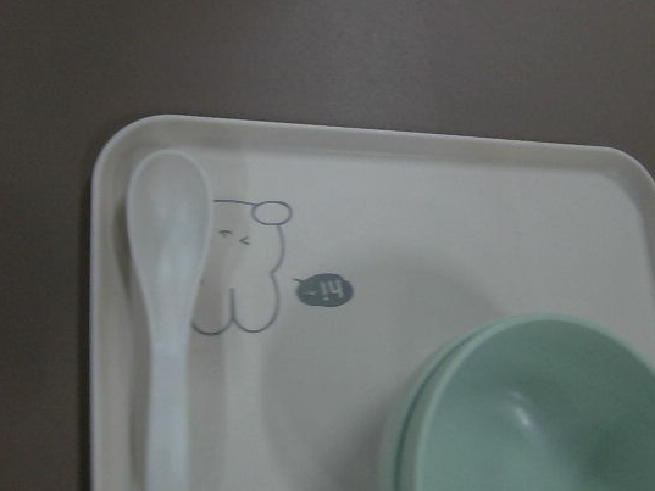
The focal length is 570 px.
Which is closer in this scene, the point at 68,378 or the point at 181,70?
the point at 68,378

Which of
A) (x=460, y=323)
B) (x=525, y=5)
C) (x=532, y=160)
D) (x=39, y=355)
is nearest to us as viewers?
(x=39, y=355)

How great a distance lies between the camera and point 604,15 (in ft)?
1.212

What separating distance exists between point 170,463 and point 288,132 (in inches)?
6.28

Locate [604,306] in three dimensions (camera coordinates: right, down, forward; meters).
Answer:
(0.156, 0.034, 0.323)

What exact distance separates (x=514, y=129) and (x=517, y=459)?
0.179m

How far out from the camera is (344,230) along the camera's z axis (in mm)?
285

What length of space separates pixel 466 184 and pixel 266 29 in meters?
0.136

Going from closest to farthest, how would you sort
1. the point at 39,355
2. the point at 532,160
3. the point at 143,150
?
the point at 39,355, the point at 143,150, the point at 532,160

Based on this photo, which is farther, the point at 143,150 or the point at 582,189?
the point at 582,189

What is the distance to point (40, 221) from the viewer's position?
0.805 feet

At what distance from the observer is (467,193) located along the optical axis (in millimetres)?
311

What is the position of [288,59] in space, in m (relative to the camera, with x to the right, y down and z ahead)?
(-0.021, -0.098, 0.296)

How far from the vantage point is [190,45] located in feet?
0.924

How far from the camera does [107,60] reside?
0.268 m

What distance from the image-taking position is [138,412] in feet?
0.777

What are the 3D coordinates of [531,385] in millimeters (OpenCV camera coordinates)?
(95, 65, 267)

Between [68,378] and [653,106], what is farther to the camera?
[653,106]

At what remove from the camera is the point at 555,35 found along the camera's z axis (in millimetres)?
353

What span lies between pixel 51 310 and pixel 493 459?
0.208m

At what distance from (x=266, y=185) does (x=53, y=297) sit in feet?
0.354

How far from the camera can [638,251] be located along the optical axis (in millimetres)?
337

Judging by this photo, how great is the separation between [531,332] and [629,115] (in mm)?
192
